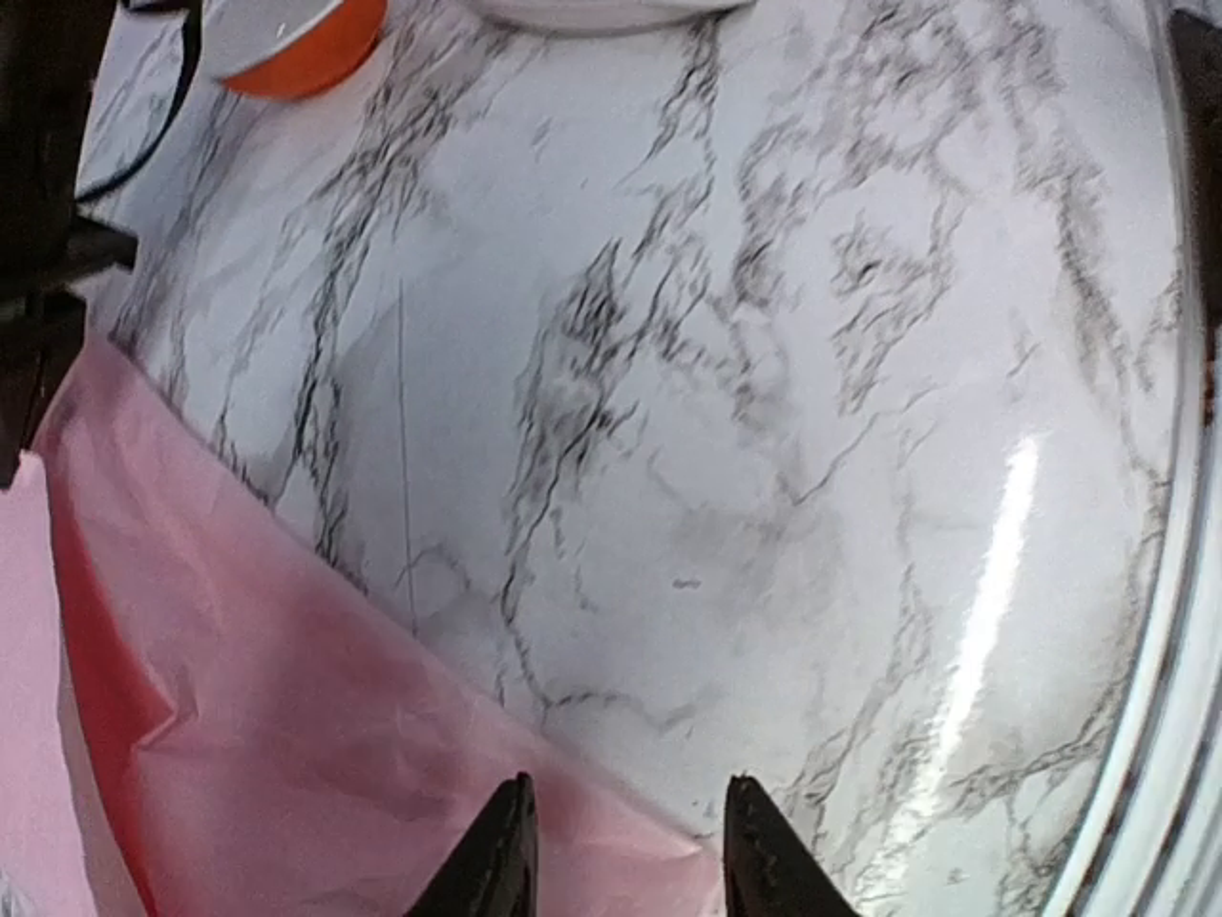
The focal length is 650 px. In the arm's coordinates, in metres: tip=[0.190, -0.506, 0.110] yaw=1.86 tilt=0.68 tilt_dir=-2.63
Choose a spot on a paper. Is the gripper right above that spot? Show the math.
Paper: pixel (294, 763)
Where the gripper would land: (687, 719)
Error right in the image ≈ -0.144 m
Error up in the image ≈ -0.026 m
Image right, in the arm's axes = (cos(yaw), sin(yaw)) = (cos(1.86), sin(1.86)) = (-0.285, 0.958)
Image up, in the arm's axes = (-sin(yaw), cos(yaw)) = (-0.958, -0.285)
Move = error right · image right + error up · image up = -0.144 · (-0.285, 0.958) + (-0.026) · (-0.958, -0.285) = (0.066, -0.131) m
Goal = tip + move = (0.190, -0.506) + (0.066, -0.131) = (0.256, -0.637) m
Distance to move = √(0.066² + (-0.131)²) = 0.147 m
Lined up (within 0.02 m)? 0.147 ≥ 0.02, so no
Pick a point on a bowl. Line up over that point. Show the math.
Bowl: pixel (270, 48)
Where the gripper would land: (687, 719)
Error right in the image ≈ -0.167 m
Error up in the image ≈ 0.271 m
Image right, in the arm's axes = (cos(yaw), sin(yaw)) = (cos(1.86), sin(1.86)) = (-0.285, 0.958)
Image up, in the arm's axes = (-sin(yaw), cos(yaw)) = (-0.958, -0.285)
Move = error right · image right + error up · image up = -0.167 · (-0.285, 0.958) + 0.271 · (-0.958, -0.285) = (-0.212, -0.237) m
Goal = tip + move = (0.190, -0.506) + (-0.212, -0.237) = (-0.022, -0.743) m
Distance to move = √((-0.212)² + (-0.237)²) = 0.318 m
Lined up already (within 0.02 m)? 0.318 ≥ 0.02, so no
